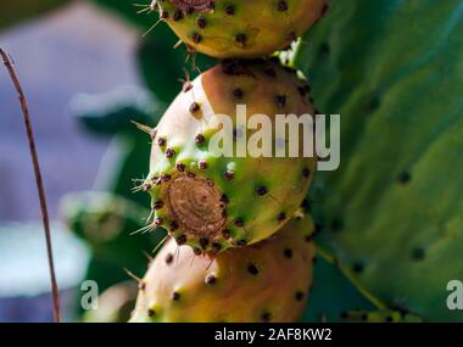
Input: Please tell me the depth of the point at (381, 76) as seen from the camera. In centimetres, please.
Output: 53.9 centimeters.
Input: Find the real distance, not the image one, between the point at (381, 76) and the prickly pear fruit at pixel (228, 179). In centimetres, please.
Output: 10.6 centimeters.
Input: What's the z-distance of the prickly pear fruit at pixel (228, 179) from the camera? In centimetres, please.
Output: 45.3 centimeters.
